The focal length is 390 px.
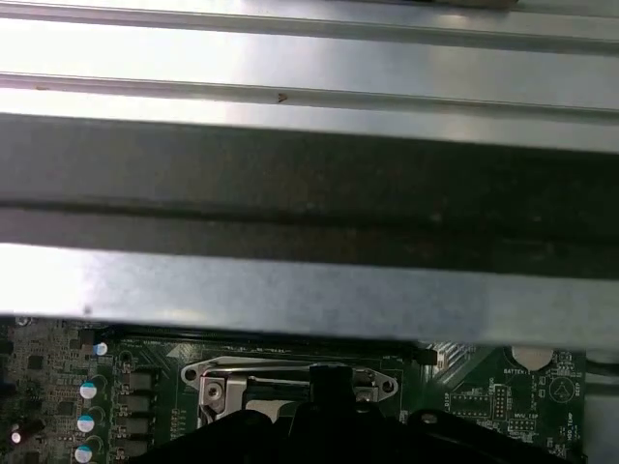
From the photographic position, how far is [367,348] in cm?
18.2

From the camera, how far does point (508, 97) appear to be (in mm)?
212

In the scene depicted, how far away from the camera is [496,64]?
0.213 meters

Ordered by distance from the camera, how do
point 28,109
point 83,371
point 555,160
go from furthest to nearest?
point 28,109, point 83,371, point 555,160

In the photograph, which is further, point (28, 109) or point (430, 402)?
point (28, 109)

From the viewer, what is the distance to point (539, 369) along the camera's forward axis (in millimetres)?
183

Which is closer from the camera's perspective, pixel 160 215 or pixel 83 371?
pixel 160 215

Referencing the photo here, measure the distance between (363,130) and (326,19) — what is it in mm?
66

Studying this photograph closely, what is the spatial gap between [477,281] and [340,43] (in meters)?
0.210

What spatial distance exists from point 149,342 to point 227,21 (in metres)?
0.177

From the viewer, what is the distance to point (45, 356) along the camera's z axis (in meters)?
0.181

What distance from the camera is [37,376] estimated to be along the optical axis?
7.11 inches

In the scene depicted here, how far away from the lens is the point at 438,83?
0.212m

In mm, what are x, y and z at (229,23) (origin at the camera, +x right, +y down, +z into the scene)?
(-43, -120, 214)

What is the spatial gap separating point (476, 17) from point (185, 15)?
0.537 feet

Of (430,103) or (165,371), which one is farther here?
(430,103)

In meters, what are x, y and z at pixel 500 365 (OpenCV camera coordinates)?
(0.093, 0.062, 0.183)

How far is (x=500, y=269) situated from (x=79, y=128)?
41 mm

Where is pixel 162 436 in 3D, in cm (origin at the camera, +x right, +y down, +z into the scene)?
(-6.8, 9.5, 18.0)

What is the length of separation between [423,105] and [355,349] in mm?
137

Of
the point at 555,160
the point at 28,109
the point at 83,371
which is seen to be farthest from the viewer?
the point at 28,109

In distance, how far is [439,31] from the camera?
21.3cm

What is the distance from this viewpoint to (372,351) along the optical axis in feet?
0.597
